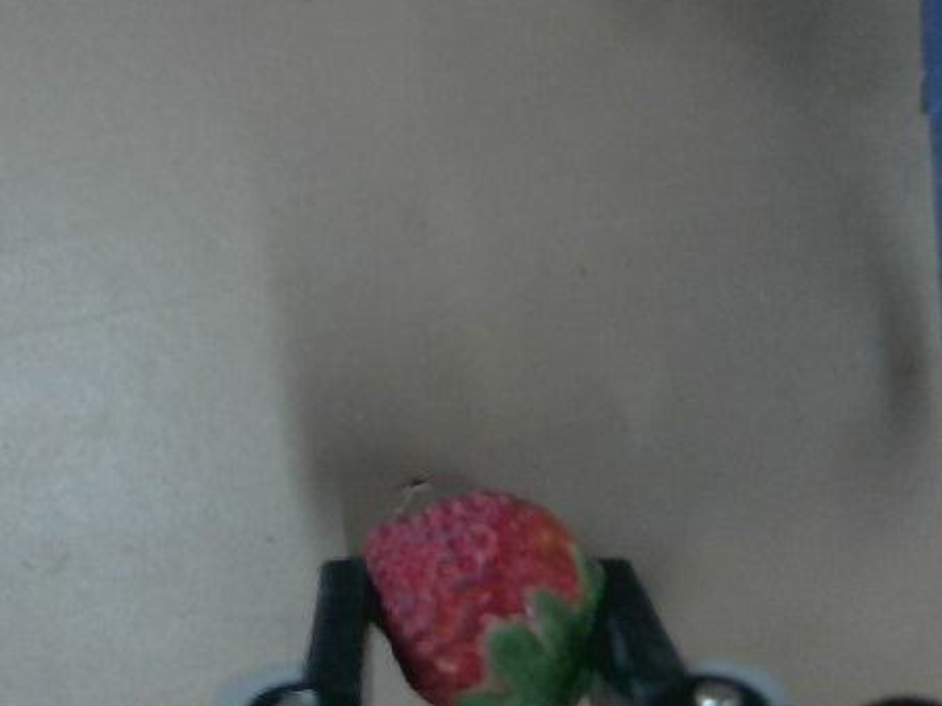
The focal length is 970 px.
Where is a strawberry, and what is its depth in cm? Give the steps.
Position in the image: (486, 586)
Endpoints: (395, 650), (596, 569)
Span in pixels = sqrt((596 - 395)^2 + (650 - 569)^2) = 217 px
True span ≈ 3.1 cm
Distance from the camera = focal length * true span / span in pixels = 970 * 3.1 / 217 = 13.9 cm
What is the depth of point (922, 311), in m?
0.164
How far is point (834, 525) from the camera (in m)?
0.169
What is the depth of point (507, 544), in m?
0.136
